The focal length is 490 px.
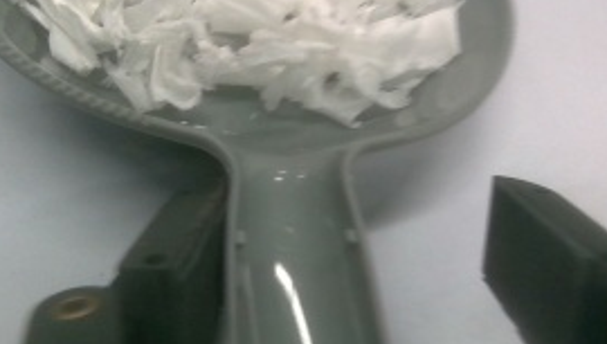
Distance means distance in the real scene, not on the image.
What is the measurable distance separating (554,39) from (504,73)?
0.040 meters

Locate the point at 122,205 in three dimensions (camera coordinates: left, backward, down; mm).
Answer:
(47, -129, 9)

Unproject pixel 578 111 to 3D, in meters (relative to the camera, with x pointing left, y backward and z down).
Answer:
(-0.109, -0.191, -0.024)

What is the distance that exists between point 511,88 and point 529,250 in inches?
4.85

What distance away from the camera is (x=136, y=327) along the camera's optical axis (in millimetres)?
68

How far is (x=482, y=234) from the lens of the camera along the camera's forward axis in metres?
0.150

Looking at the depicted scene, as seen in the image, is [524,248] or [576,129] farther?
[576,129]

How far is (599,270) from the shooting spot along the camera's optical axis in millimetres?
67

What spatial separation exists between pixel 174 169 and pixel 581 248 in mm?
92

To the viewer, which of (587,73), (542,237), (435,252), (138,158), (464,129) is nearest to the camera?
(542,237)

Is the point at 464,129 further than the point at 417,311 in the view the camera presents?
Yes

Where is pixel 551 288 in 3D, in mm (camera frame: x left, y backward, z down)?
(-39, -76, 18)

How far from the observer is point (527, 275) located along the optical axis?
83 millimetres

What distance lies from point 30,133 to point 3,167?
0.011 metres

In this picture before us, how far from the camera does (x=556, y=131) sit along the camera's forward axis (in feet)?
0.597

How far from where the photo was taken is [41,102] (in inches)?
5.13

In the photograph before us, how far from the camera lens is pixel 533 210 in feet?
0.270

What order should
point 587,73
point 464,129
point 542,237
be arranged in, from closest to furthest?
point 542,237 < point 464,129 < point 587,73

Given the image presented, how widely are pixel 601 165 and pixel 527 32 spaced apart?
67 millimetres

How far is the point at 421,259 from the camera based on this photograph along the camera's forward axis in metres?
0.142

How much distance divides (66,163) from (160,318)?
0.078 metres

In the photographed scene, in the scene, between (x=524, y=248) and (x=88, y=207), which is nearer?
(x=524, y=248)

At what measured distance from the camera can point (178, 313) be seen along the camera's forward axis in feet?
0.225
